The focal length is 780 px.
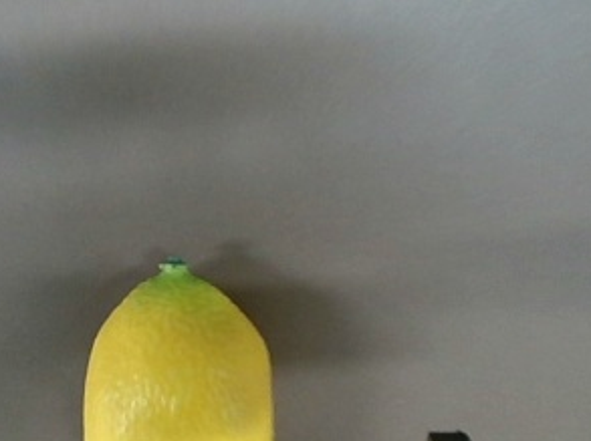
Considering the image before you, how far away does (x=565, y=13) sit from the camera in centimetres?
25.0

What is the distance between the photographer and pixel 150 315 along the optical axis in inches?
9.44

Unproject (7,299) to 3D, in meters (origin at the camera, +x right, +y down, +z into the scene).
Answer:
(-0.107, 0.029, 0.287)

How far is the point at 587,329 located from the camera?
27.9cm

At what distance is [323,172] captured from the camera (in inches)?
10.56

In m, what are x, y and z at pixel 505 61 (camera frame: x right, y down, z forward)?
(0.068, -0.052, 0.255)

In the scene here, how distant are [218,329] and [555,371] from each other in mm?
124

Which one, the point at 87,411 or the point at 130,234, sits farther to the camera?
the point at 130,234

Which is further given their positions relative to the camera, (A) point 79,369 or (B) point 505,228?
(A) point 79,369

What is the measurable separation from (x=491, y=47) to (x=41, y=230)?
0.17 metres

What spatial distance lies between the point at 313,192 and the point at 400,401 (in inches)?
3.30

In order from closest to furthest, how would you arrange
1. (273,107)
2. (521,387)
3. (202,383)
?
(202,383), (273,107), (521,387)

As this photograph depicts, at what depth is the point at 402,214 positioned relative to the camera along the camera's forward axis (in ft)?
0.89

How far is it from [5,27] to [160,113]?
0.06 m

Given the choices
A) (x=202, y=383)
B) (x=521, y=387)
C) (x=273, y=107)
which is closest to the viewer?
(x=202, y=383)

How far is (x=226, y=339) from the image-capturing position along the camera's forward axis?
0.24 m

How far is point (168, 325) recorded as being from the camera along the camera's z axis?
0.24 meters

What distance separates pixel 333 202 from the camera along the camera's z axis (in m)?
0.27

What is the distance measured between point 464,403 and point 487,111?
0.11m

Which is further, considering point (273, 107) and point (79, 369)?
point (79, 369)

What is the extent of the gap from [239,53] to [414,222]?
0.273 ft

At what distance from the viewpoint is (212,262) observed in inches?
10.98

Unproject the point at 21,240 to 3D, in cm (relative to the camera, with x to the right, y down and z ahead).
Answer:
(-10.0, 0.7, 28.0)
